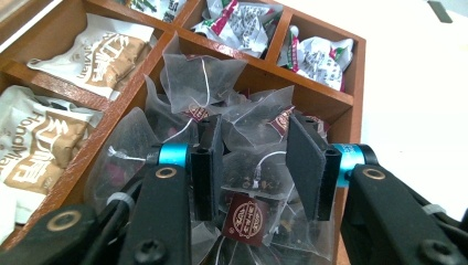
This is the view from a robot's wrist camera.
- If the wooden box at pixel (45, 41) were slid straight up to the top edge of the photo, would it still be in the left half?
Options: no | yes
- yes
- Which vertical line of a 3x3 composition grid lies closer to the wooden box at pixel (45, 41): left or right?
Options: left | right
- left
